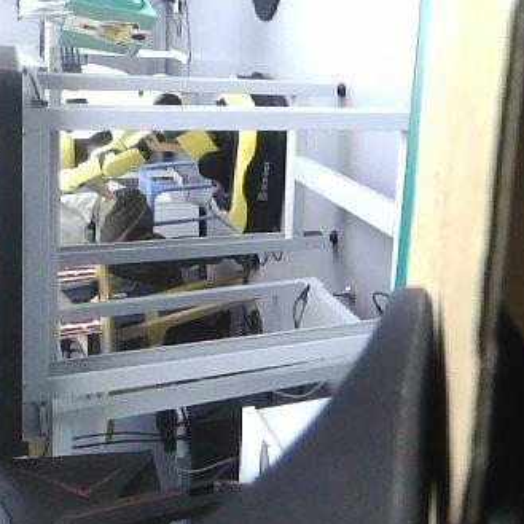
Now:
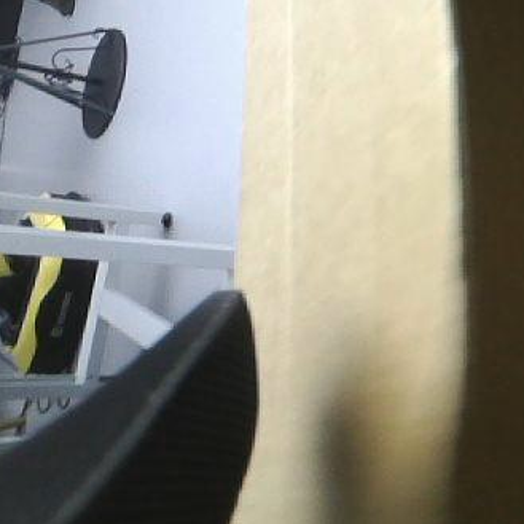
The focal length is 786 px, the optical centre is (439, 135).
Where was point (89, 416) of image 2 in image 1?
on the gripper
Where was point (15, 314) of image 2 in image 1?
[225, 184]
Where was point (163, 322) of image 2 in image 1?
[351, 182]
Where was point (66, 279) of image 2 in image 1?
[262, 149]
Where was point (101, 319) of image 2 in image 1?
[297, 182]
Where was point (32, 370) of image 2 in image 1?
[248, 229]
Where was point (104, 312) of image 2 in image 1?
[299, 177]
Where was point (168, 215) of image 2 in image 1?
[341, 86]
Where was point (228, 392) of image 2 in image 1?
on the gripper
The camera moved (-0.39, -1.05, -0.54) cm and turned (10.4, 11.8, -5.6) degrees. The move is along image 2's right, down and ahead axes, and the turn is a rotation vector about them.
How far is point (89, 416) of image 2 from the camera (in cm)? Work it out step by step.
Match in image 1: it moves with the camera, so can't triangulate
Estimated depth ≈ 8.2 cm
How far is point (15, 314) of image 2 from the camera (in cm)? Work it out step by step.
Match in image 1: (225, 184)
Lens distortion: too large to triangulate
Estimated depth ≈ 350.8 cm
